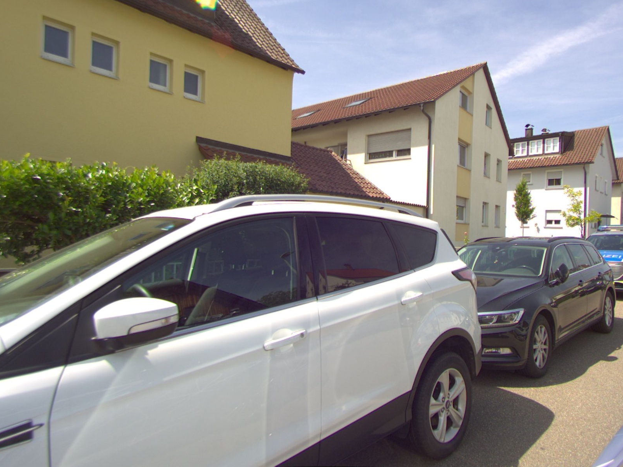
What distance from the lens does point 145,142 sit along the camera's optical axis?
9.35 metres

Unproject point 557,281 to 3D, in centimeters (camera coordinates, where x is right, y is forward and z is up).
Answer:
(290, 443, -55)

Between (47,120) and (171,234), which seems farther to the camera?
(47,120)

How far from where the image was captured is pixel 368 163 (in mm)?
18264

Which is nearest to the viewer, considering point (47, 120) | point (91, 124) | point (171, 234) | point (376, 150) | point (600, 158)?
point (171, 234)

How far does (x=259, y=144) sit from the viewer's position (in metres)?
11.5

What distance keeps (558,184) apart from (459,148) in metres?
14.9

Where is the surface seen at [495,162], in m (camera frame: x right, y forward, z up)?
(10.71, 22.03, 3.99)

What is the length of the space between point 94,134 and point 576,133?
34.8 metres

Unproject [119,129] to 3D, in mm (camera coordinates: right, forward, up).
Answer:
(-4358, 8976, 2271)

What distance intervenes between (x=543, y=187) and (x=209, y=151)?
28.0 m

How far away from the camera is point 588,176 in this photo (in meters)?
26.8

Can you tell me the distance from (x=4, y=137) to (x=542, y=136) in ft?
109

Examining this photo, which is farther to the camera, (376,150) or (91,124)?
(376,150)

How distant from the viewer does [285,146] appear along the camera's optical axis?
40.0ft

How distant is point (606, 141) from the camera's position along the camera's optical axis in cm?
3028

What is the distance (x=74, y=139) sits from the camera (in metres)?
8.38

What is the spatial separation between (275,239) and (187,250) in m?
0.49

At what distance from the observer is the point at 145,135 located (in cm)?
935

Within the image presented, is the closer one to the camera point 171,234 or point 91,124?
point 171,234

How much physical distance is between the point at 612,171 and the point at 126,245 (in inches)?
1597

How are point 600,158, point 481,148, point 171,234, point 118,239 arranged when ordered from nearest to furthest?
point 171,234
point 118,239
point 481,148
point 600,158

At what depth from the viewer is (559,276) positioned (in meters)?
4.49
